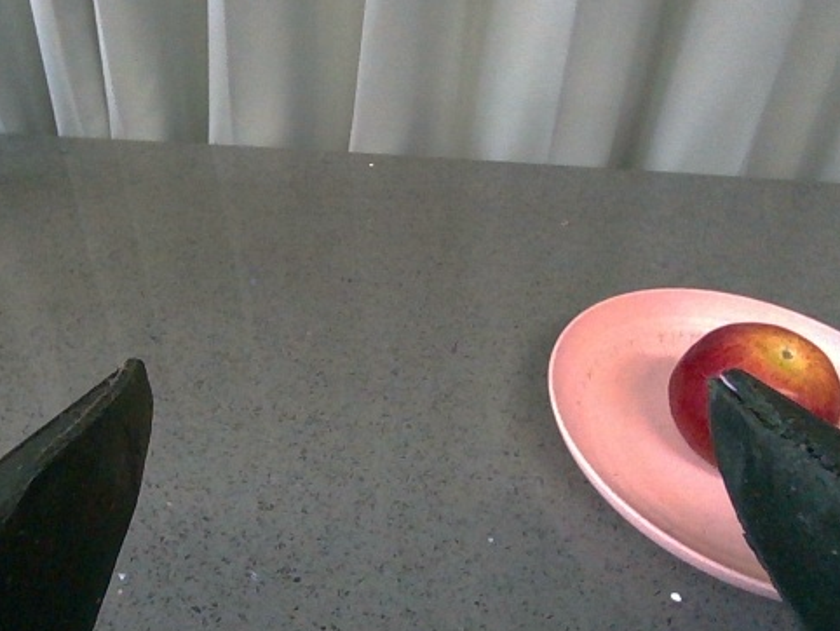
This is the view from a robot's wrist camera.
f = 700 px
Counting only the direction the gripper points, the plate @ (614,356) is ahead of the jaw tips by 11.0 inches.
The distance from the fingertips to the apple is 12.9 inches.
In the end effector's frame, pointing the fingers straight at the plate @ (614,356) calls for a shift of 6.3 inches right and 8.8 inches down.
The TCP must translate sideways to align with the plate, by 6.3 inches right.
